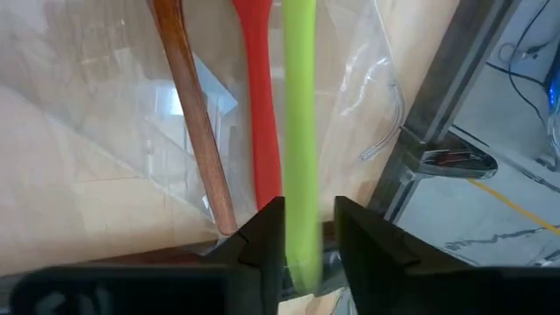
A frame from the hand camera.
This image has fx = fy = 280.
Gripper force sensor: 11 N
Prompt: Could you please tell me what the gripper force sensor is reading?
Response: 11 N

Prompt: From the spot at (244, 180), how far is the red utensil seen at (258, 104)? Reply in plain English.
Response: About 2.0 inches apart.

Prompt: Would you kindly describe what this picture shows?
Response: A dark gripper is at the bottom of the view, near long brown, red and bright green utensil handles, with clear plastic over a light wooden surface and a metal frame to the right.

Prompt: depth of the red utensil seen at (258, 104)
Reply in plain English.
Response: The depth is 5.6 inches.

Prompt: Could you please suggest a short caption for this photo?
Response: Colorful utensil handles near a gripper

